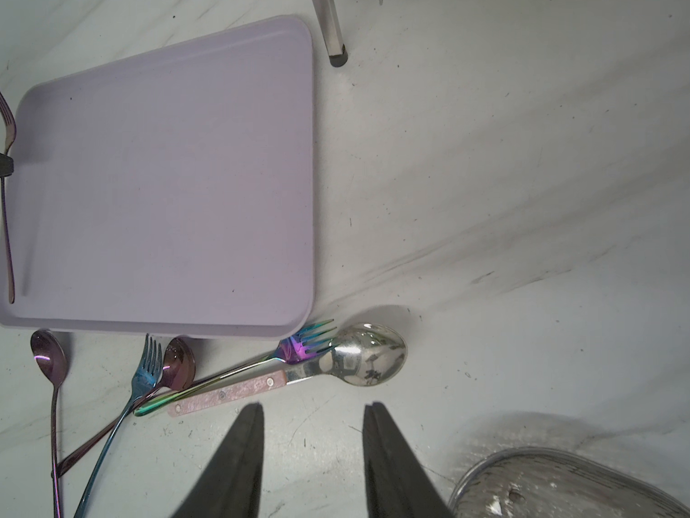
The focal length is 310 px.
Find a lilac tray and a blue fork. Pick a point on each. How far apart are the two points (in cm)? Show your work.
Lilac tray: at (160, 183), depth ≈ 30.5 cm
Blue fork: at (145, 378), depth ≈ 27.6 cm
Offset across the image ≈ 17.0 cm
Depth offset = 30.5 - 27.6 = 2.9 cm
Distance = √(offset across the image² + depth offset²) = √(17.0² + 2.9²) = 17.2 cm
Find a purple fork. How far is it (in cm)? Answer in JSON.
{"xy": [305, 344], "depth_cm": 24.0}
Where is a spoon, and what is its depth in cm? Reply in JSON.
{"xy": [48, 352], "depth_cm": 30.7}
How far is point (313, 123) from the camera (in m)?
0.265
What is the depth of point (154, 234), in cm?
29.9
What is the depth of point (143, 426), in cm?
27.6
